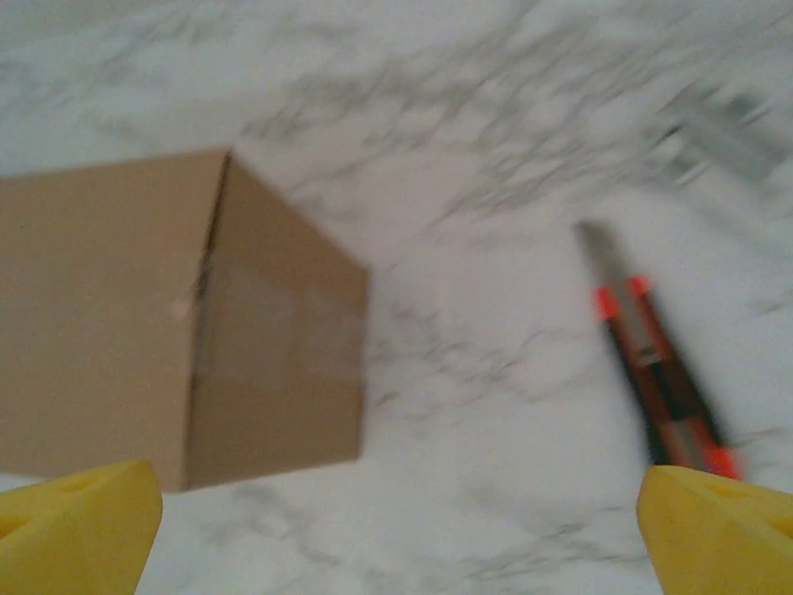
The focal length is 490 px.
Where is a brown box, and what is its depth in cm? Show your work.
Pixel: (182, 319)
Opposite edges: (184, 155), (184, 487)
Apparent span = 487 - 155 = 332 px
Actual span ≈ 12.9 cm
Distance = focal length × actual span / apparent span = 490 × 12.9 / 332 = 19.0 cm
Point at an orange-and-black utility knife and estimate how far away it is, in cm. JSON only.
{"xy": [682, 424], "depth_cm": 25.4}
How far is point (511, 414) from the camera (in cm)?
29.6
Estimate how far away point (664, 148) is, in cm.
28.8
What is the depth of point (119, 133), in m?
0.463
